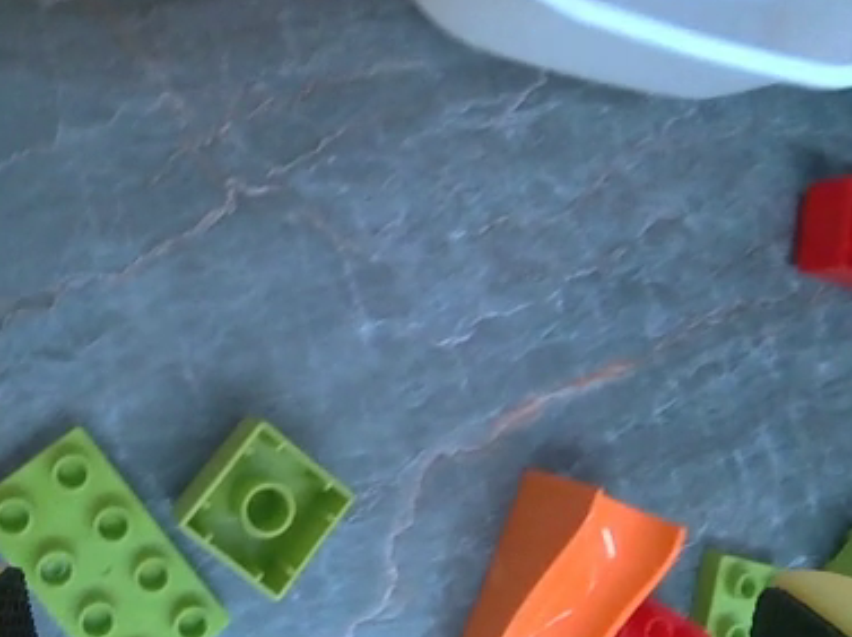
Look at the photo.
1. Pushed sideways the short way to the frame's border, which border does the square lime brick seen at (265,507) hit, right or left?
left
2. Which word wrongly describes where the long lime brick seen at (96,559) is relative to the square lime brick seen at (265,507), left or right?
right
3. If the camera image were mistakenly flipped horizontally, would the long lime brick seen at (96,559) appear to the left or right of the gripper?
right
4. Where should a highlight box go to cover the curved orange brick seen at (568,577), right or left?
right
